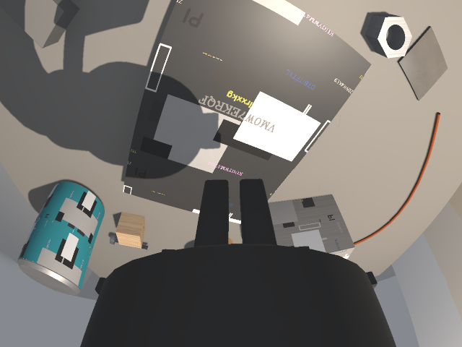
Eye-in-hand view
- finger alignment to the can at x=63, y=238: 15.9 centimetres left and 6.4 centimetres down
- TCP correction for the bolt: 16.3 centimetres left and 14.7 centimetres down
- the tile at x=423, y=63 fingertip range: 20.6 centimetres
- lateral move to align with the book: 0.2 centimetres right
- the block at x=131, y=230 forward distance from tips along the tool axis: 6.5 centimetres
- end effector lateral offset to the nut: 12.9 centimetres right
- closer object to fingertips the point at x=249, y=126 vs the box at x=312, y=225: The point at x=249, y=126
